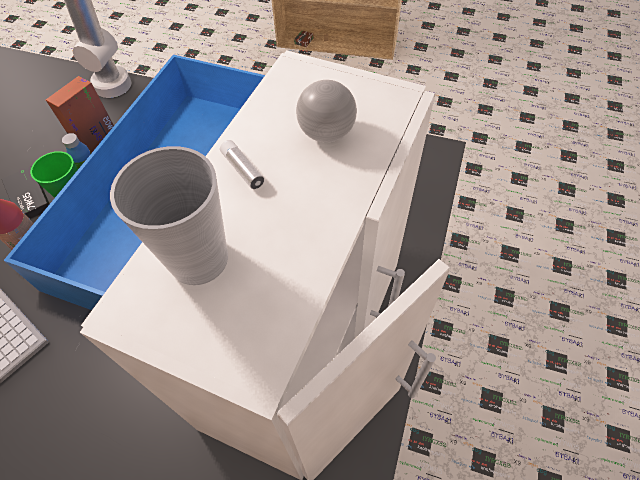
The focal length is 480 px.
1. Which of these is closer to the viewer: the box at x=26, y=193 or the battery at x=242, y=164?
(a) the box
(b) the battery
b
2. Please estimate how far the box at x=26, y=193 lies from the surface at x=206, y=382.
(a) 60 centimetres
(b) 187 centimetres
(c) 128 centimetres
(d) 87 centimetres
d
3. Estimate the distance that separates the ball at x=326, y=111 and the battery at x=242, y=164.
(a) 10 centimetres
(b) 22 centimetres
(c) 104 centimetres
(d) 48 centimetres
a
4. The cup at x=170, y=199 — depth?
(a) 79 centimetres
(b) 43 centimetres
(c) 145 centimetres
b
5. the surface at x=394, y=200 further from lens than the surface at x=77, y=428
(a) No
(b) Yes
a
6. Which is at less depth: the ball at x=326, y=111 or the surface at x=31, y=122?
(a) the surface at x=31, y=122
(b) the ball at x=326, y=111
b
